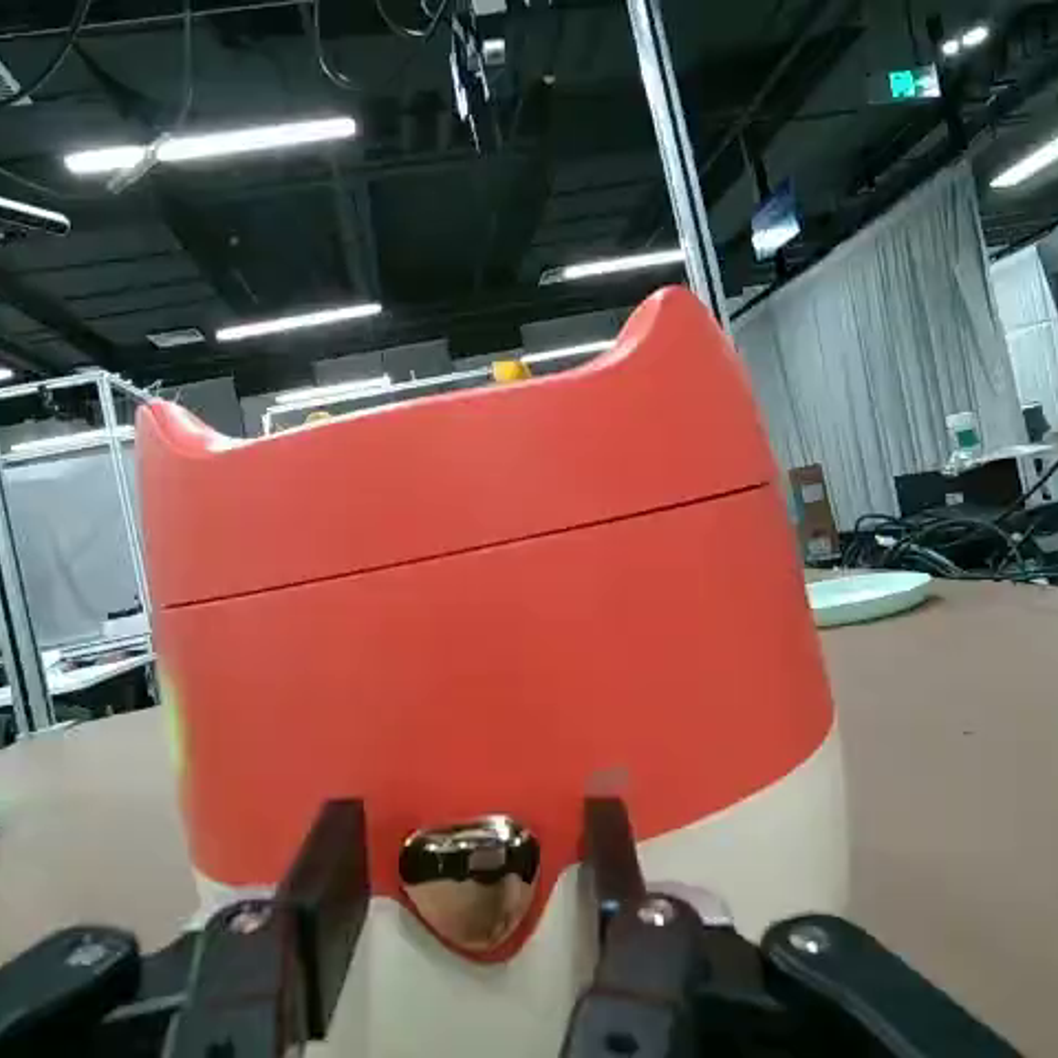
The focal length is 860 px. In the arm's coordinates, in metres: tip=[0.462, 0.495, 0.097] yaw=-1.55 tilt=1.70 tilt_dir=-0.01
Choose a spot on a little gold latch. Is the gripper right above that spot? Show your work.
Little gold latch: at (472, 867)
Where the gripper would land: (478, 831)
Gap right in the image: about -0.001 m
Gap up in the image: about -0.005 m
Image right, in the arm's axes = (cos(yaw), sin(yaw)) = (cos(-1.55), sin(-1.55)) = (0.021, -1.000)
Image up, in the arm's axes = (-sin(yaw), cos(yaw)) = (1.000, 0.021)
Move = gap right * image right + gap up * image up = -0.001 * (0.021, -1.000) + (-0.005) * (1.000, 0.021) = (-0.005, 0.001) m
New position = tip + move = (0.462, 0.495) + (-0.005, 0.001) = (0.457, 0.496) m
Length of the move = sqrt((-0.005)^2 + 0.001^2) = 0.005 m
Lined up (within 0.02 m)? 0.005 < 0.02, so yes
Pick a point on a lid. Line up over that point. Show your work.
Lid: at (446, 461)
Where the gripper would land: (478, 831)
Gap right in the image: about 0.007 m, after correcting for the viewing angle (in raw pixels, the point is left of the landing spot)
Gap up in the image: about 0.002 m
Image right, in the arm's axes = (cos(yaw), sin(yaw)) = (cos(-1.55), sin(-1.55)) = (0.021, -1.000)
Image up, in the arm's axes = (-sin(yaw), cos(yaw)) = (1.000, 0.021)
Move = gap right * image right + gap up * image up = 0.007 * (0.021, -1.000) + 0.002 * (1.000, 0.021) = (0.002, -0.007) m
New position = tip + move = (0.462, 0.495) + (0.002, -0.007) = (0.464, 0.488) m
Length of the move = sqrt(0.002^2 + (-0.007)^2) = 0.007 m
Lined up before the move (within 0.02 m)? 0.007 < 0.02, so yes
